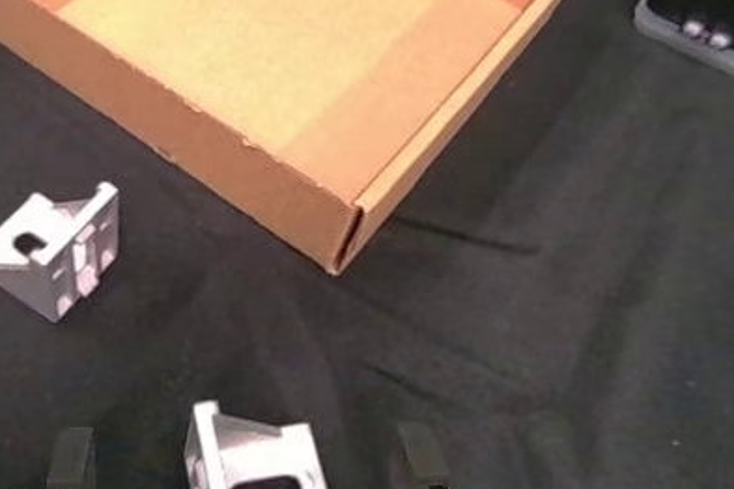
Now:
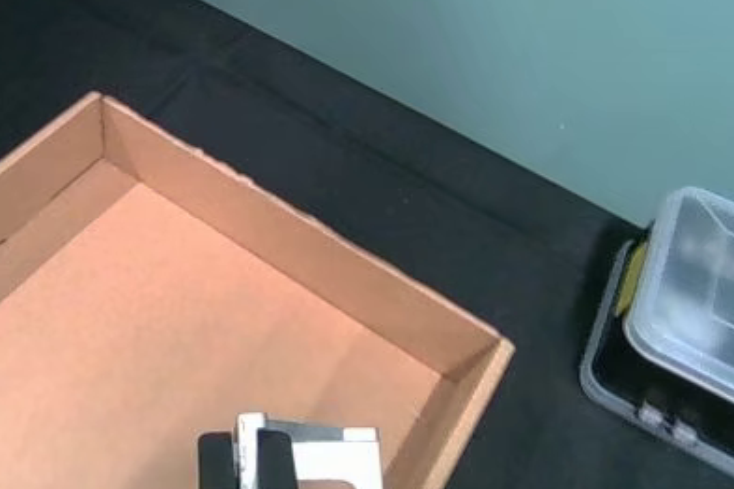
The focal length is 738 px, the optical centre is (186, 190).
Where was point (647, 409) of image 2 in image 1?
[690, 23]
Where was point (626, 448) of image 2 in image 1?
[668, 63]
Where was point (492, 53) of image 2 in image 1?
out of view
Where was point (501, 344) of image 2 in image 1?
out of view
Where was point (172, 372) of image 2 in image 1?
out of view
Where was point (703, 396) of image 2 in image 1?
out of view
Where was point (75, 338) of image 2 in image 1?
out of view
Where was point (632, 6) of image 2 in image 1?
out of view
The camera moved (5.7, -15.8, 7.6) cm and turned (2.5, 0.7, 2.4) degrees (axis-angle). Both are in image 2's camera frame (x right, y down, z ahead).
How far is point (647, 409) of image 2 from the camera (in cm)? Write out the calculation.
In image 1: (690, 23)
Lens distortion: small
With the camera's turn undone = (690, 23) rotated by (-2.5, -0.7, -2.4) degrees = (666, 37)
Parallax in y = 37 - 409 = -372 px
Pixels from centre = 37 - 190 = -153 px
Depth = (focal length * move down - pixels from centre * move ahead) / parallax = (738 * (-15.8) - (-153) * 7.6) / (-372) = (-11660.4 - (-1162.8)) / (-372) = -10497.6 / (-372) = 28.2 cm
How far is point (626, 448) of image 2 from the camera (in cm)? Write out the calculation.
In image 1: (668, 63)
Lens distortion: small
With the camera's turn undone = (668, 63) rotated by (-2.5, -0.7, -2.4) degrees = (647, 77)
Parallax in y = 77 - 448 = -371 px
Pixels from centre = 77 - 190 = -113 px
Depth = (focal length * move down - pixels from centre * move ahead) / parallax = (738 * (-15.8) - (-113) * 7.6) / (-371) = (-11660.4 - (-858.8)) / (-371) = -10801.6 / (-371) = 29.1 cm
